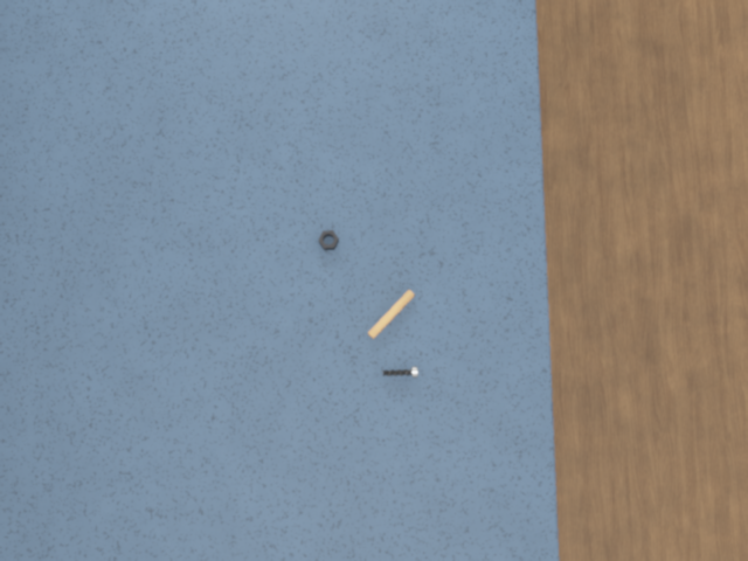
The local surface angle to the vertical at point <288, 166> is 90 degrees.
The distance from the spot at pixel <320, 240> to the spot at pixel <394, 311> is 11.1 cm.
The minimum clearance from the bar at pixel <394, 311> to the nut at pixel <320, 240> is 9.0 cm.
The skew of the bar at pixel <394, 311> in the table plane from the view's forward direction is 42 degrees.
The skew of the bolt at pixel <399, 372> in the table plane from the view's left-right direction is 2 degrees.
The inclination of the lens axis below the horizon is 76 degrees.
